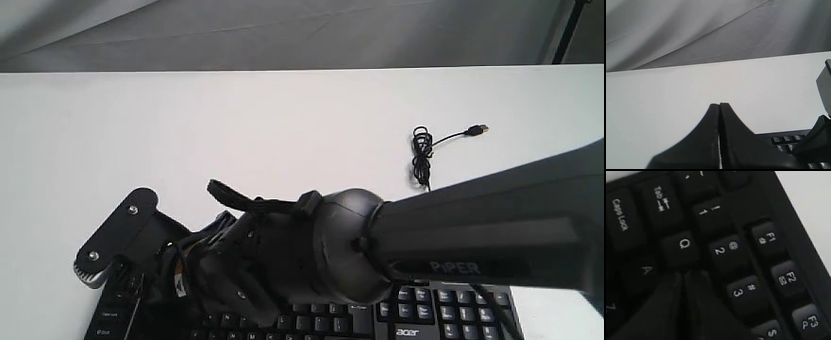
the letter keys located at (684, 243) camera distance:
14 cm
the letter keys located at (684, 243) to pixel (775, 293) dist:
4 cm
distance from camera to pixel (680, 173):
15 cm
camera-to-pixel (617, 299) distance:
13 cm
estimated depth of pixel (714, 262):
14 cm
distance from pixel (680, 173) to pixel (652, 303):
8 cm
pixel (761, 300) / pixel (617, 299) distance:
6 cm
distance camera to pixel (775, 293):
15 cm
